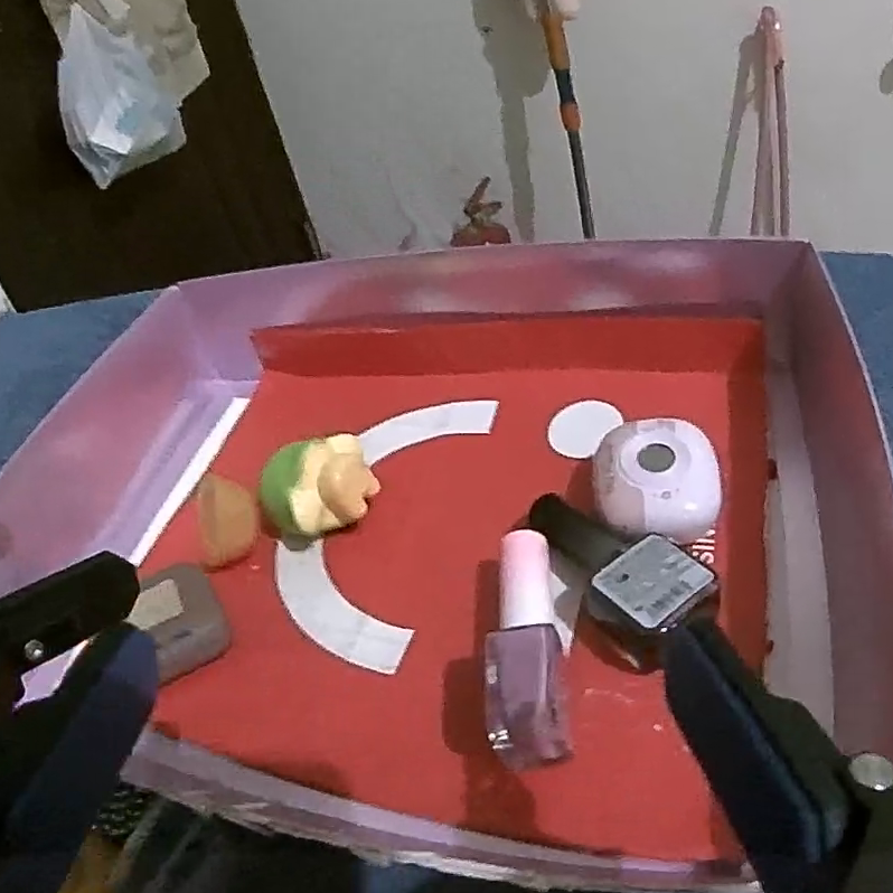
The true width of the mauve nail polish bottle near column 520, row 660 is 2 centimetres.
Measured from the camera, the closer of the pink box near column 104, row 473 and the mauve nail polish bottle near column 520, row 660 is the mauve nail polish bottle.
